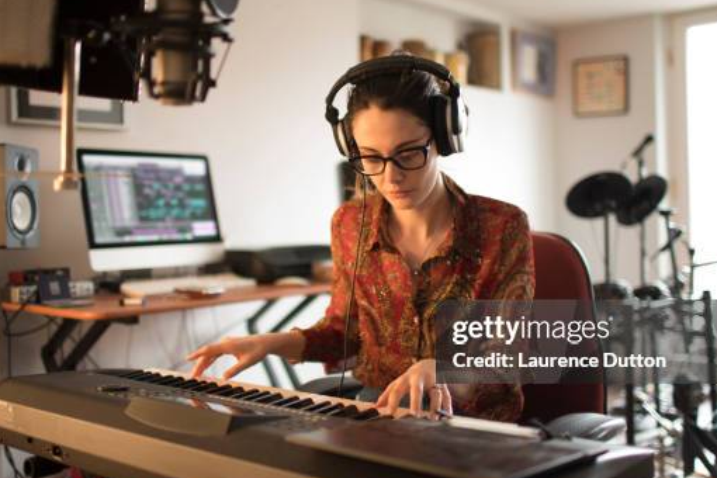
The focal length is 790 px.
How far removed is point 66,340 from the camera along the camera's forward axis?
2.96 meters

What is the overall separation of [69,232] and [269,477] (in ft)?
7.79

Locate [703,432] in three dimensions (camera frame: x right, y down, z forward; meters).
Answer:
(1.51, 0.84, 3.45)

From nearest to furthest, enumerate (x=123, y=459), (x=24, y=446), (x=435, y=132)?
(x=123, y=459) → (x=24, y=446) → (x=435, y=132)

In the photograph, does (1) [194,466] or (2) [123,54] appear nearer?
(1) [194,466]

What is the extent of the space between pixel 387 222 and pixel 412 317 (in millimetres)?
235

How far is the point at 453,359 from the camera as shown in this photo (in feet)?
4.77

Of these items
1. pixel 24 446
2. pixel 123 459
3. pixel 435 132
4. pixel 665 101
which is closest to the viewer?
pixel 123 459

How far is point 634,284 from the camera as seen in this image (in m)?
5.84

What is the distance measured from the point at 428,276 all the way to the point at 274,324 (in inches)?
91.6

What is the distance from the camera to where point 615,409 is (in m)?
4.66

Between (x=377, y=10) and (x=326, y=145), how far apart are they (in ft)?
3.84

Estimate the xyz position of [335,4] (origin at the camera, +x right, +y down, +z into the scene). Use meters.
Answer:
(-0.12, -1.24, 4.21)

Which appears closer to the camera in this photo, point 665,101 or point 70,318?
point 70,318

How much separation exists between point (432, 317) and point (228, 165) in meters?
2.22

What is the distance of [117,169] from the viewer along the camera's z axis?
2.91 meters

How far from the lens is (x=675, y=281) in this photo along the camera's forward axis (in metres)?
4.00

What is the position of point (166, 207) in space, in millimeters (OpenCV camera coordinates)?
(-743, -122, 3062)

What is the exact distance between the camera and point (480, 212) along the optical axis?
1.64 metres

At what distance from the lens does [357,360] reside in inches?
67.7

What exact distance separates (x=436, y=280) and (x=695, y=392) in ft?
7.75

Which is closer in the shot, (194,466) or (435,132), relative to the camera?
(194,466)

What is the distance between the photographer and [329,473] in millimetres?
828
